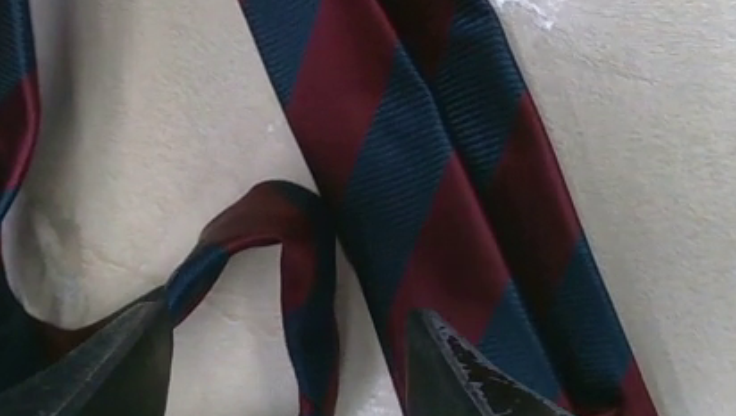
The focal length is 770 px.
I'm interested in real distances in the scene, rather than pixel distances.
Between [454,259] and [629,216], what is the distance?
0.038 meters

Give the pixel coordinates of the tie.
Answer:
[399, 104]

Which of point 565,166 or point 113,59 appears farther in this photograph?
point 113,59

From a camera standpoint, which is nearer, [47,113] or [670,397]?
[670,397]

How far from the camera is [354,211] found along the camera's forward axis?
0.173 metres

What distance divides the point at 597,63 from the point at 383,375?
8.7cm

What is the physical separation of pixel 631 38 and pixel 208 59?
0.096 metres

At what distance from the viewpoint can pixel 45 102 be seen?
0.655 ft

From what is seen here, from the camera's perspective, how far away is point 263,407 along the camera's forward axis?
0.199 m

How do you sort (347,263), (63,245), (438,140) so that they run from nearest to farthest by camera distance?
(438,140) < (347,263) < (63,245)

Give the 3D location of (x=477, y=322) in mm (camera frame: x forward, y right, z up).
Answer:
(165, 23, -24)

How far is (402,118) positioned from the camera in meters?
0.162

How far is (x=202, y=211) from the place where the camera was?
19.3cm

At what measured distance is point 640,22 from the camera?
0.521ft

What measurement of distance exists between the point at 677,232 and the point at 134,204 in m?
0.130

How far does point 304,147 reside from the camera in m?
0.177

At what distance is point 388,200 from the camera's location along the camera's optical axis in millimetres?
168

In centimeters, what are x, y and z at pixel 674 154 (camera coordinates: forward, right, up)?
(16.2, 6.3, 1.1)
